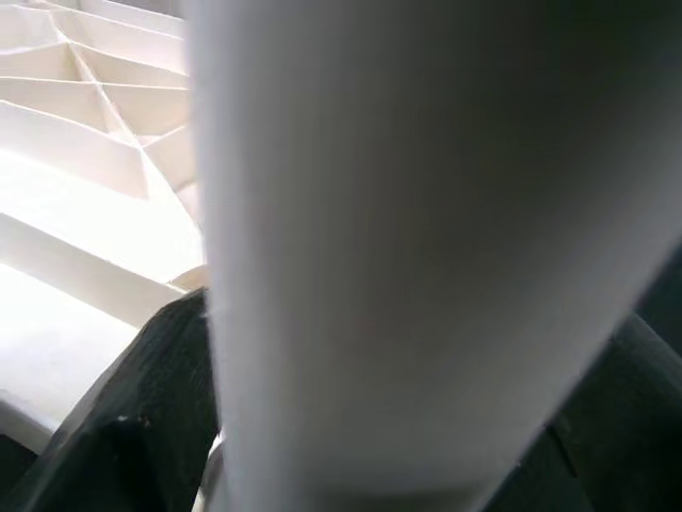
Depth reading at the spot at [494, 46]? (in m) 0.04
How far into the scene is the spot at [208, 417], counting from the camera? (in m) 0.07
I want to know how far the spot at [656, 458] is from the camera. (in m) 0.06
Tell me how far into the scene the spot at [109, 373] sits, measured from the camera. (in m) 0.06
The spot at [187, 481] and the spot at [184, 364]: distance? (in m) 0.02
